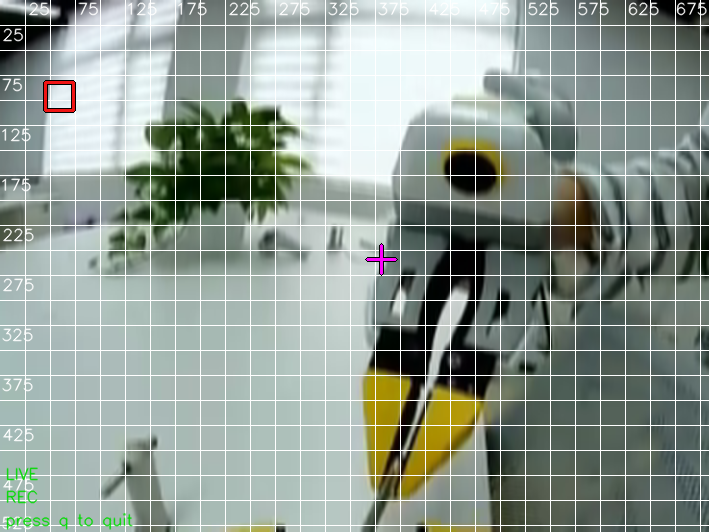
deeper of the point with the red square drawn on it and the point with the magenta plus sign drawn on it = the point with the red square drawn on it
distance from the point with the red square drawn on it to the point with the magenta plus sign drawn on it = 401.0 centimeters
